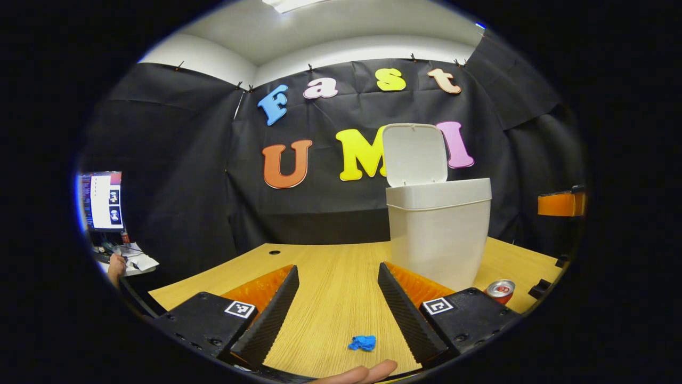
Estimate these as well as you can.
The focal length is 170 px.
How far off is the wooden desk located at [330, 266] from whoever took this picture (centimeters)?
I'd estimate 49 cm.

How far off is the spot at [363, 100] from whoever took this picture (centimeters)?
I'd estimate 78 cm.

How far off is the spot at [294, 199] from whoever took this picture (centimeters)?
I'd estimate 79 cm.

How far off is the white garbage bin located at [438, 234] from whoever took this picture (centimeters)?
I'd estimate 22 cm.

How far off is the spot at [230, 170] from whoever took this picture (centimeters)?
I'd estimate 82 cm.

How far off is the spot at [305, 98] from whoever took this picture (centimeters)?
I'd estimate 82 cm.

